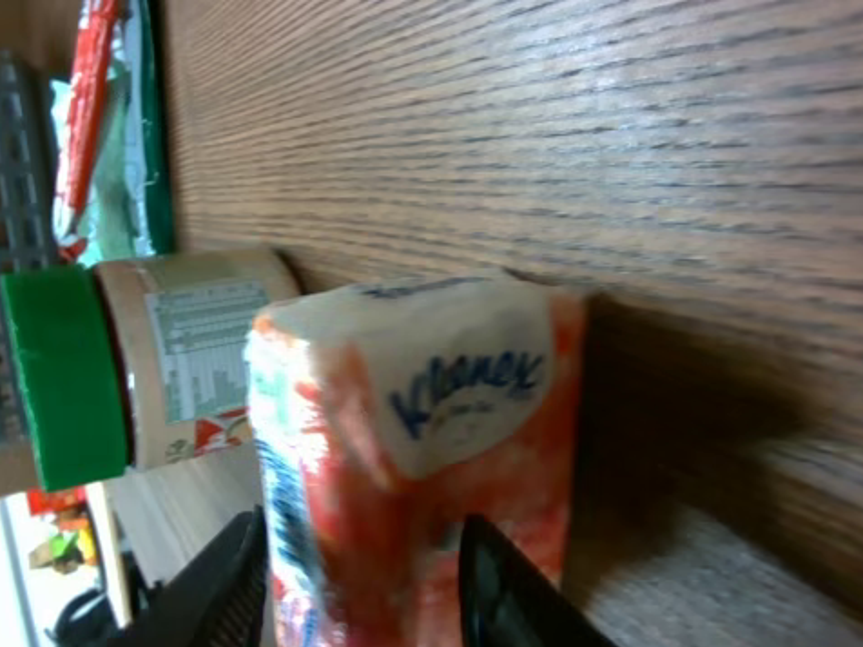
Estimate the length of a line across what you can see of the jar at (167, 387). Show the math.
Physical size ≈ 6.0 cm
Opposite edges: (143, 259), (181, 459)
Size in the image = √((181 − 143)² + (459 − 259)²) = 204 px
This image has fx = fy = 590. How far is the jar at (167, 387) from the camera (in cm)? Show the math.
Distance from the camera = focal length × physical size / size in the image = 590 × 6.0 / 204 = 17.4 cm
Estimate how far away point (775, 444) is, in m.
0.08
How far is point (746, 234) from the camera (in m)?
0.08
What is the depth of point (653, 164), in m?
0.09
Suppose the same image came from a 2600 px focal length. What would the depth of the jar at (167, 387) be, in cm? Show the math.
Distance from the camera = focal length × physical size / size in the image = 2600 × 6.0 / 204 = 76.5 cm
